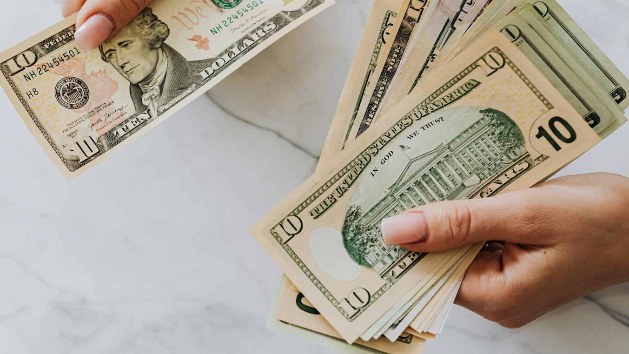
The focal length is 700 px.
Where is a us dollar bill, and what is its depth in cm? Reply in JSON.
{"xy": [415, 170], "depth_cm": 32.3}
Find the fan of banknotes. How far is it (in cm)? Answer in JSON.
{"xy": [430, 145], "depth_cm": 32.3}
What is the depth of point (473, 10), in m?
0.333
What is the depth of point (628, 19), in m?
0.383
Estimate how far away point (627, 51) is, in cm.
38.1
